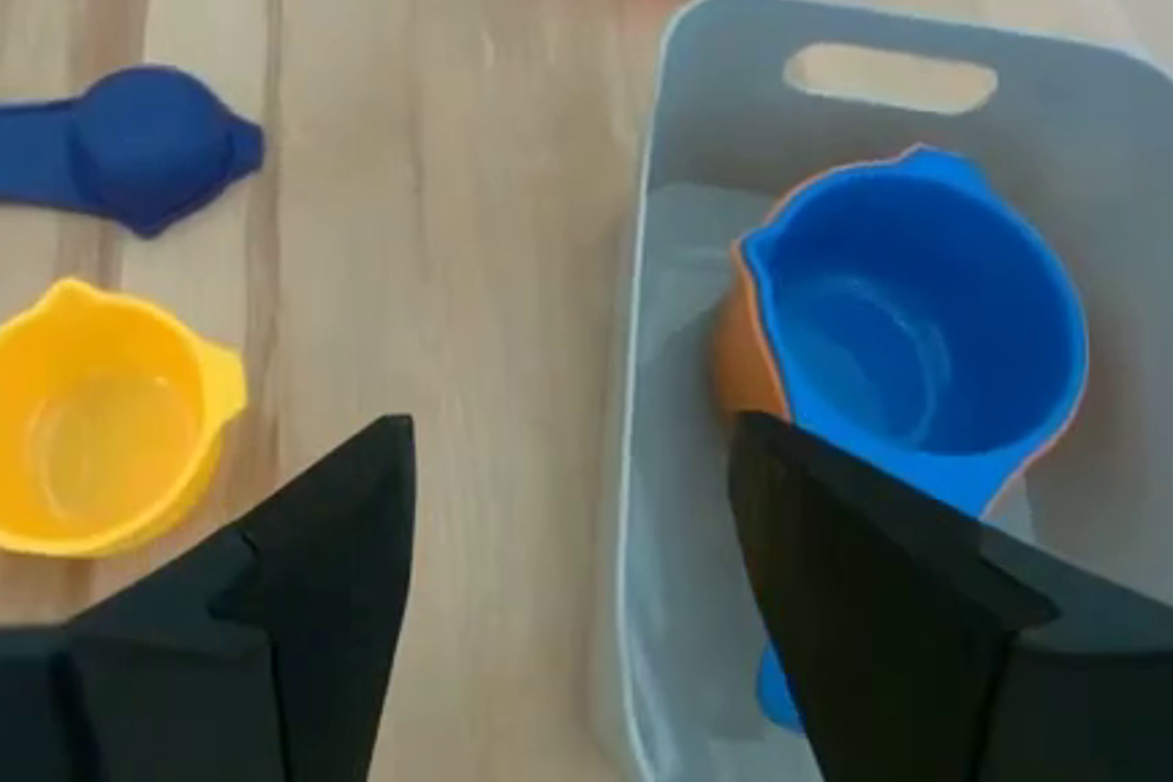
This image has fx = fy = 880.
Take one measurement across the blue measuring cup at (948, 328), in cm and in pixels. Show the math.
Actual size ~ 8.2 cm
Opposite edges: (740, 242), (1083, 385)
Size in the image = sqrt((1083 - 740)**2 + (385 - 242)**2) = 372 px
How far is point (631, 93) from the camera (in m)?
0.304
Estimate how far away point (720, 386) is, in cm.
24.9
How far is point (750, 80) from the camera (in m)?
0.244
